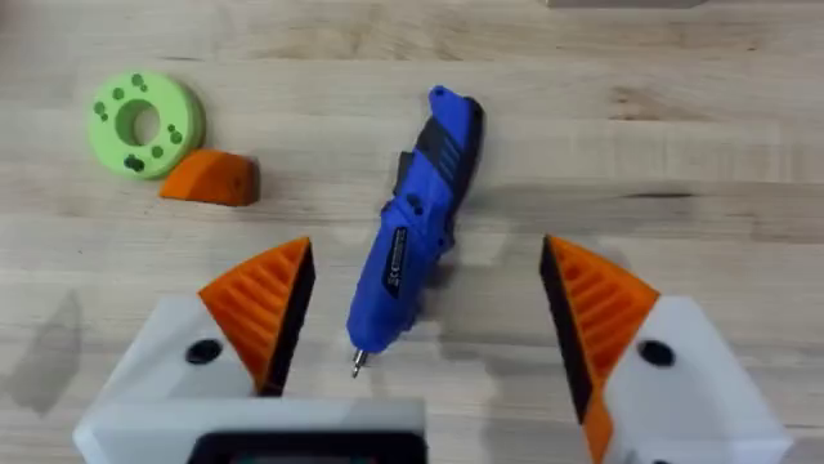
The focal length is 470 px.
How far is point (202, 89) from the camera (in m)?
0.392
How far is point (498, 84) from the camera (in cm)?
37.3
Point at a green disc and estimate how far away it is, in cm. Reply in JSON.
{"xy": [144, 123], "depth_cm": 39.4}
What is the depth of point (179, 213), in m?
0.392
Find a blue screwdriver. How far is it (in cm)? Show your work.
Pixel: (419, 226)
Opposite edges: (376, 352), (460, 96)
Size in pixels = sqrt((460 - 376)**2 + (352 - 96)**2) = 269 px
True size ~ 19.5 cm
Distance = focal length * true size / size in pixels = 470 * 19.5 / 269 = 34.1 cm
